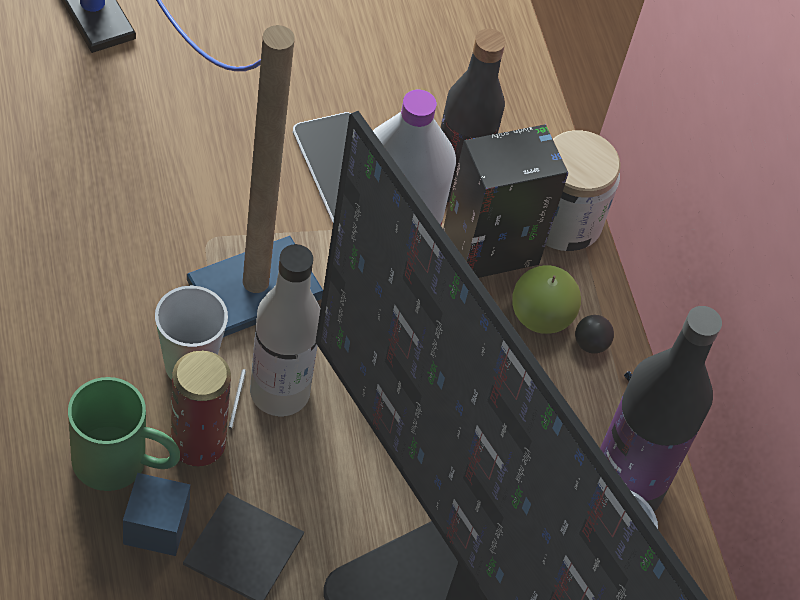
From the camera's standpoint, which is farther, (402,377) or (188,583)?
(188,583)

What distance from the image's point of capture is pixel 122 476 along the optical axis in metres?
1.701

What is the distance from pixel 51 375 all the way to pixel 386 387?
0.399 meters

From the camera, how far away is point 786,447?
2180 millimetres

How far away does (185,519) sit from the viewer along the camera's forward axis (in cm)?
170.2

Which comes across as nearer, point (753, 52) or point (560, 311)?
point (560, 311)

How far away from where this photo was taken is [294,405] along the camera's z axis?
5.815 feet

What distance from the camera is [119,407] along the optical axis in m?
1.718

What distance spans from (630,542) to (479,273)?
67.3 centimetres

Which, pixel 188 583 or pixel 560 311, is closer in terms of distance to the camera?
pixel 188 583

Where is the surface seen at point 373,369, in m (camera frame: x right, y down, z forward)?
(-0.023, 0.060, 1.567)

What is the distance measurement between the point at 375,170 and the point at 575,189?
1.615 ft

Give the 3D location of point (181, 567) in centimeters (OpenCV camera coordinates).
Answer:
(-20.3, 24.8, 168.3)

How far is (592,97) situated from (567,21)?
6.88 inches

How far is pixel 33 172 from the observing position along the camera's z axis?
191.1 centimetres

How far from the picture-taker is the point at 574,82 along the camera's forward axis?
123.46 inches

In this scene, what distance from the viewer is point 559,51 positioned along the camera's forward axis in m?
3.171
